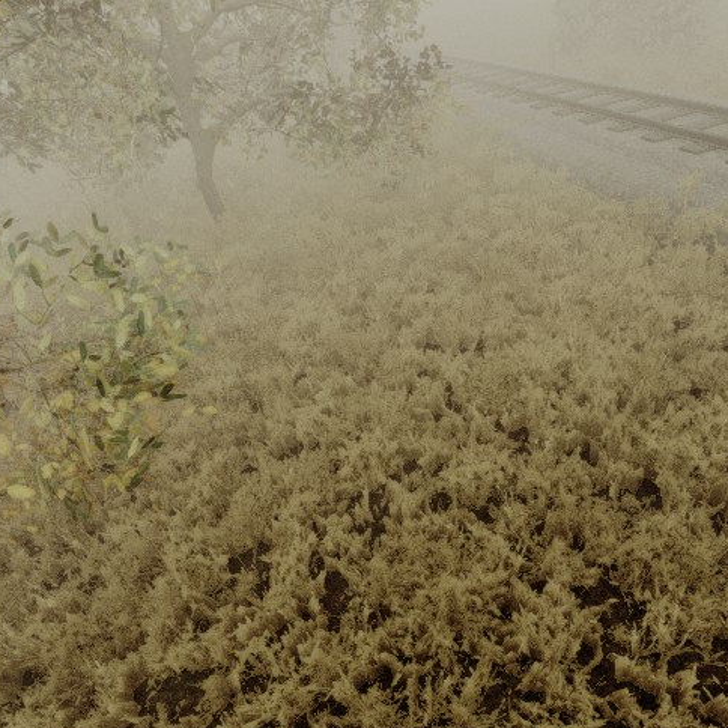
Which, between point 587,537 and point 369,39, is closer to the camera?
point 587,537

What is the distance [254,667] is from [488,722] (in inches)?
75.3

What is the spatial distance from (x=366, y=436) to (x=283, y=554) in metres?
1.31

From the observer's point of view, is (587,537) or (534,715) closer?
(534,715)

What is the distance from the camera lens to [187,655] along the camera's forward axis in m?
3.71

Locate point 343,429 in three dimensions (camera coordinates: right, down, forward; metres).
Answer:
(-0.21, 0.72, 5.23)

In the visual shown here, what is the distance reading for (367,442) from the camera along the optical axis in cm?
475

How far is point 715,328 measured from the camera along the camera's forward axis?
5.32 meters

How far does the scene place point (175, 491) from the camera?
5.07m

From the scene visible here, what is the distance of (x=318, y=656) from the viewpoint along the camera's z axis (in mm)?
3337

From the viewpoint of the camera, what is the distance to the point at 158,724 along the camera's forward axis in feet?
11.1

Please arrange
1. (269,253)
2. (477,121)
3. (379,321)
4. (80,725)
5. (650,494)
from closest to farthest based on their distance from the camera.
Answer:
(80,725)
(650,494)
(379,321)
(269,253)
(477,121)

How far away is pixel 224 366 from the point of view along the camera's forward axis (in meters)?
6.26

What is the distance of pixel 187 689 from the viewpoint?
3812mm

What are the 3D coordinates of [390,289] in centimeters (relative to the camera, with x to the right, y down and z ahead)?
(41, -111, 732)

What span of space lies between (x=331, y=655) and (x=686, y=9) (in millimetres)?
21703

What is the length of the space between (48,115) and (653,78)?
15624 mm

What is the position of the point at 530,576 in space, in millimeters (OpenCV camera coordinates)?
(1350, 1727, 3745)

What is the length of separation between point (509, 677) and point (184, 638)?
250 cm

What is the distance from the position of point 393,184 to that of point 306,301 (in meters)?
4.32

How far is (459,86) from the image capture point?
16.6 meters

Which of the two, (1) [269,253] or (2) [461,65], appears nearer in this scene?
(1) [269,253]

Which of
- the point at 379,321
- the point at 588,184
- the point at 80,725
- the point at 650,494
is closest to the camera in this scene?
the point at 80,725
